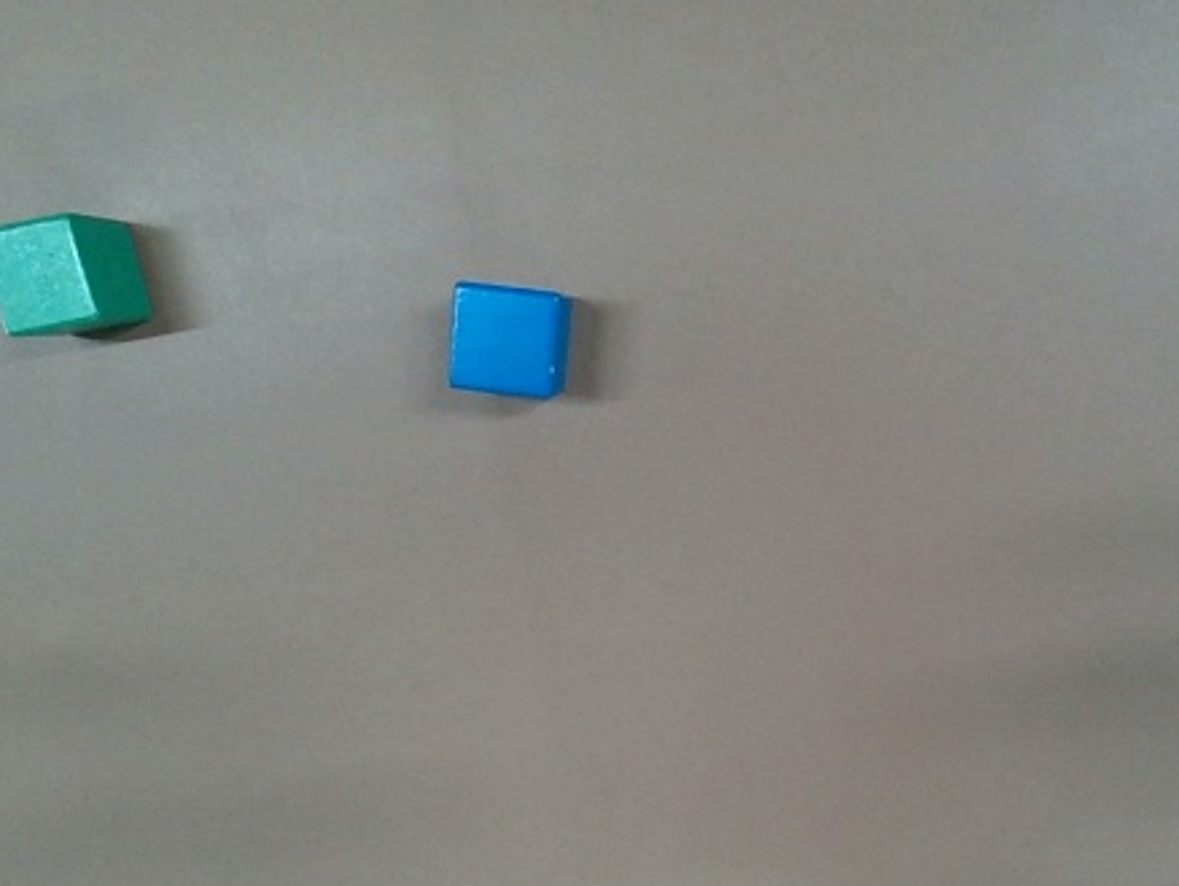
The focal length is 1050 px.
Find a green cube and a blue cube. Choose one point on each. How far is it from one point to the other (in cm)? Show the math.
Green cube: at (57, 276), depth ≈ 48.5 cm
Blue cube: at (510, 343), depth ≈ 48.8 cm
Difference in the image plane ≈ 21.5 cm
Depth difference = 48.8 − 48.5 = 0.3 cm
Straight-line distance = √(difference in the image plane² + depth difference²) = √(21.5² + 0.3²) = 21.5 cm
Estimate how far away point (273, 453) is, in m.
0.555
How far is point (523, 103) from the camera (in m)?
0.506
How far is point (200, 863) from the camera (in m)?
0.618
